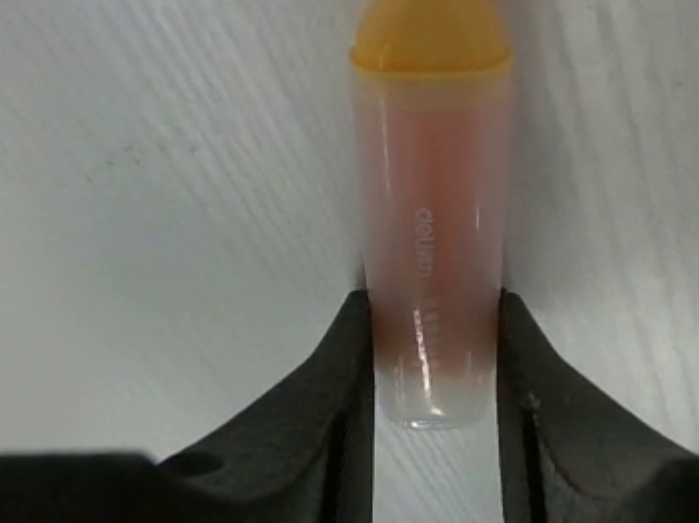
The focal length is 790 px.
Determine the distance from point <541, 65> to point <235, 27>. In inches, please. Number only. 1.8
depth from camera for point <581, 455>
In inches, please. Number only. 3.0
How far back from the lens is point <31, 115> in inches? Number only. 5.2
